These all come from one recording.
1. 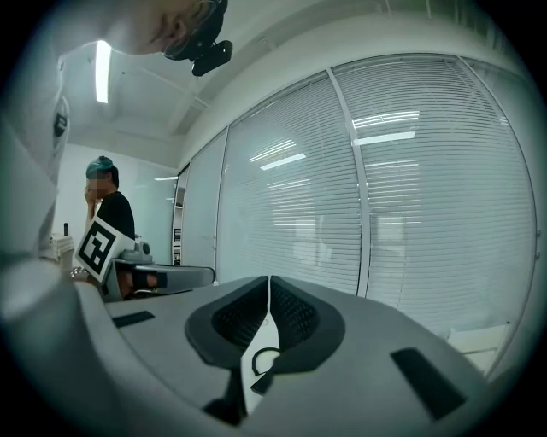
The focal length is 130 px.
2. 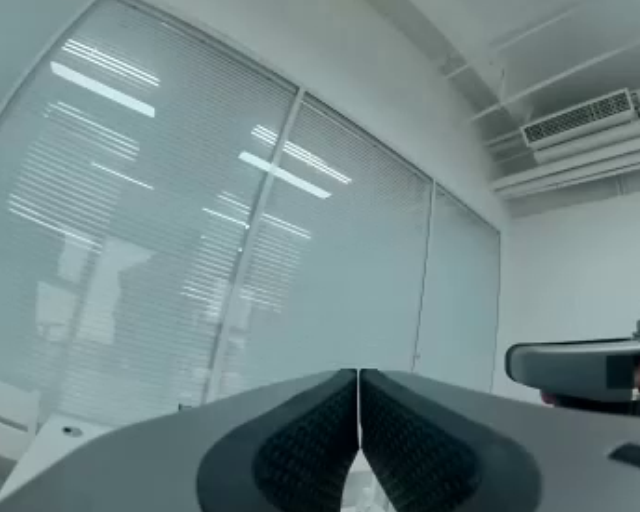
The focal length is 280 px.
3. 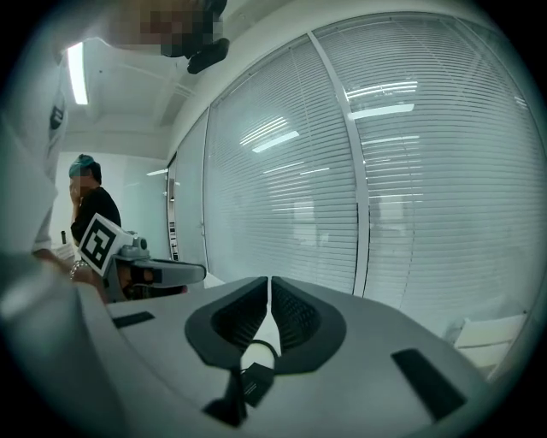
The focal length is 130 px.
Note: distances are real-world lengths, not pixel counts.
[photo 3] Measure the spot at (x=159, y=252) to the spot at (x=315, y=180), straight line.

Approximately 123.1 inches.

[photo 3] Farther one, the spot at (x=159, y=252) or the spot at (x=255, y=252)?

The spot at (x=159, y=252) is the farther one.

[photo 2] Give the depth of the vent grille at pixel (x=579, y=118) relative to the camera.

Depth: 57.1 inches.

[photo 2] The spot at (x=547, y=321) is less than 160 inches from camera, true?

yes

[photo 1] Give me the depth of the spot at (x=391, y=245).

About 15.8 inches from the camera.

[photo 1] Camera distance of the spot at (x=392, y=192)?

I'd say 16.3 inches.

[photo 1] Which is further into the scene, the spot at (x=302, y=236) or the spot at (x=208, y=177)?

It would be the spot at (x=208, y=177).

